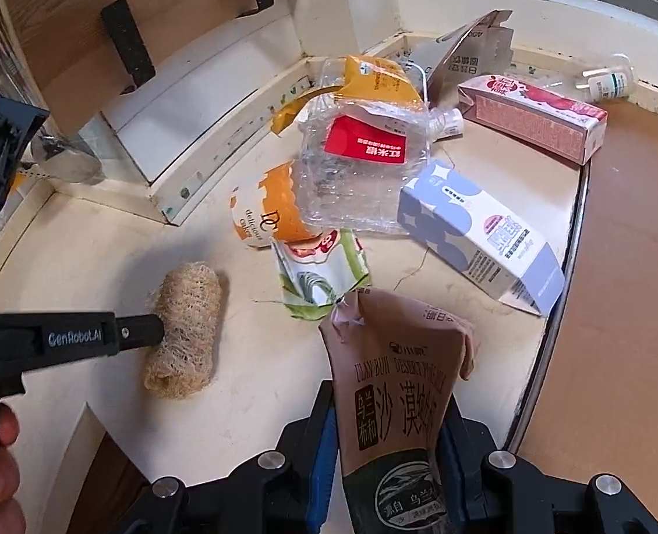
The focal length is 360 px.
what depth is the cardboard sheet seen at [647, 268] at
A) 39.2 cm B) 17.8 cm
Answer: B)
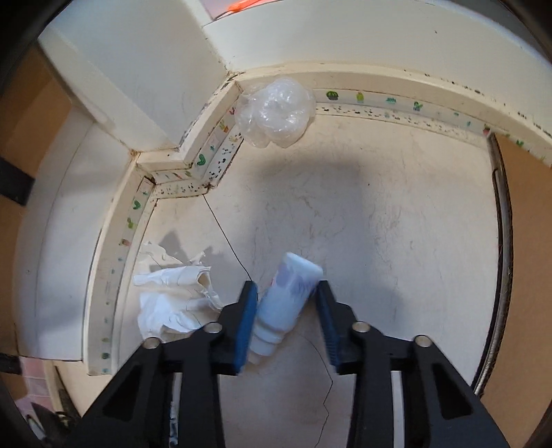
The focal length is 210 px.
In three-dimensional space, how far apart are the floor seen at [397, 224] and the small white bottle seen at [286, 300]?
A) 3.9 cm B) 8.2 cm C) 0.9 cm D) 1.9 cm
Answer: B)
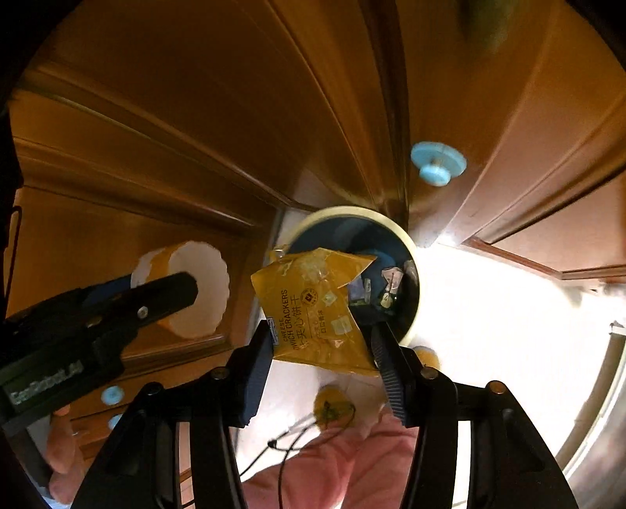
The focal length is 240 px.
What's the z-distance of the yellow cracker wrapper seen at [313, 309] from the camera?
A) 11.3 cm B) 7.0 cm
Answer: A)
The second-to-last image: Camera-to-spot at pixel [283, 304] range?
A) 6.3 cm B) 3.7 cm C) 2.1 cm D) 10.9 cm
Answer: D)
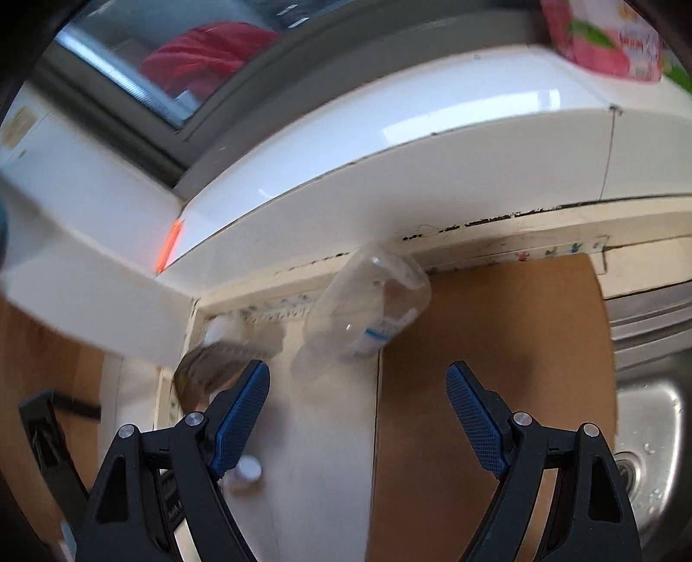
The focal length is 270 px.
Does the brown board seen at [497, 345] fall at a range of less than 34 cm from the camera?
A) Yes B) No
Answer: A)
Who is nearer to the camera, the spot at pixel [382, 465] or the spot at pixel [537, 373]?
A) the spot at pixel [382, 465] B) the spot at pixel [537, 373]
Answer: B)
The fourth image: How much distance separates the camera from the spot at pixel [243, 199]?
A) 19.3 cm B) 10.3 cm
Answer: A)
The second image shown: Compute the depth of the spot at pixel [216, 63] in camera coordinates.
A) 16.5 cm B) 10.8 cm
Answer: A)
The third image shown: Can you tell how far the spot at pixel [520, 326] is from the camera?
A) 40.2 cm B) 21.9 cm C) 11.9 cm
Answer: A)
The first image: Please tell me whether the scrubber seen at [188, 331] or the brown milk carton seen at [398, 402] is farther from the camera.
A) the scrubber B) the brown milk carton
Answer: A)
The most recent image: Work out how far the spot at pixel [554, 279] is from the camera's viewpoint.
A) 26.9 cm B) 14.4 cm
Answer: B)
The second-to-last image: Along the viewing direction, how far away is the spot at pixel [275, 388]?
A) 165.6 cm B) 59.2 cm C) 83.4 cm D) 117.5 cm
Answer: B)
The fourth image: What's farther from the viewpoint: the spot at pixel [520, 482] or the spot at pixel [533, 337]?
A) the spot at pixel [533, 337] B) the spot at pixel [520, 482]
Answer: A)
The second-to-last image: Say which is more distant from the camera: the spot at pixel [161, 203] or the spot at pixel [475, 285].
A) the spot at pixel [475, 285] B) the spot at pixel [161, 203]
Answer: A)
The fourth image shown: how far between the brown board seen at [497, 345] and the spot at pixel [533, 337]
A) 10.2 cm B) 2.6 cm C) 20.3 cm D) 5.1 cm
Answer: B)
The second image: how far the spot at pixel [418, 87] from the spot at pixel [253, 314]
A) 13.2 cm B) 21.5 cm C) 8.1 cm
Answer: B)
